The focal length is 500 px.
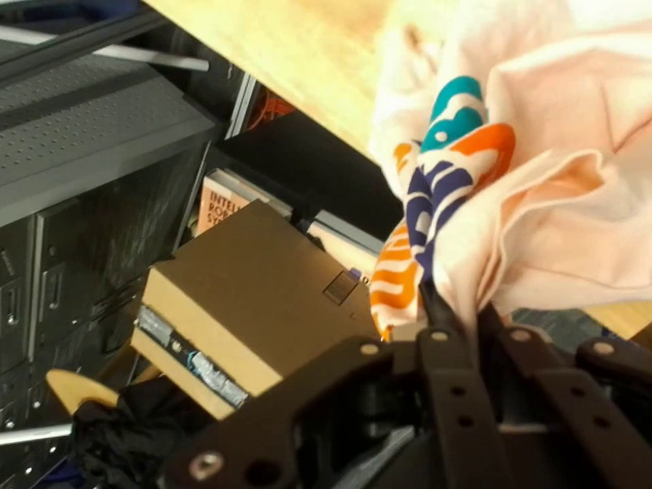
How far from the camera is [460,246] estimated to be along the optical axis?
146 mm

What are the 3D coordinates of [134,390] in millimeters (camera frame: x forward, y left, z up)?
(1074, 400, -306)

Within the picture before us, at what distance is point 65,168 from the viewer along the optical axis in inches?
42.88

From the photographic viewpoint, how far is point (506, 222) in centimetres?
14.6

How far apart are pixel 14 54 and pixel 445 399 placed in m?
1.19

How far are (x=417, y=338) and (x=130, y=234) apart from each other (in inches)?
58.14

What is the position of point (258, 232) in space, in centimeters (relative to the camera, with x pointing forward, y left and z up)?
(87.1, 11.6, 2.0)

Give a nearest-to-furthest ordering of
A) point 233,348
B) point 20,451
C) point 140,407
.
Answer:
point 233,348
point 140,407
point 20,451

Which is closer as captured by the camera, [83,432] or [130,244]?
[83,432]

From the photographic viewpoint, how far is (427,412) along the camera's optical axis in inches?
3.64

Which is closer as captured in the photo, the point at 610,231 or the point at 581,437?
the point at 581,437

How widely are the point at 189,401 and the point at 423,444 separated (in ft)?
3.51

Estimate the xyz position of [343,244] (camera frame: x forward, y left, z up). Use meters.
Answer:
(0.896, -0.032, -0.001)

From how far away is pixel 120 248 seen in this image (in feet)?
4.85

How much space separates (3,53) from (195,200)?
62.8cm

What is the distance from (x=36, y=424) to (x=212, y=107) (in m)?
1.23

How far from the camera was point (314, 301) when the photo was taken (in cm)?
81.3

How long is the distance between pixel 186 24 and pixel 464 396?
428 mm

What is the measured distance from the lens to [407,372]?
0.390ft

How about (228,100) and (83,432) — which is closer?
(83,432)

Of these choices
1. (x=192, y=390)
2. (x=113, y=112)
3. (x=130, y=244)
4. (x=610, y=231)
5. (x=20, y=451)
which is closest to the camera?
(x=610, y=231)

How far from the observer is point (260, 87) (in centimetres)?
140.4

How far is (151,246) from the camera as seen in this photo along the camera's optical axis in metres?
1.69
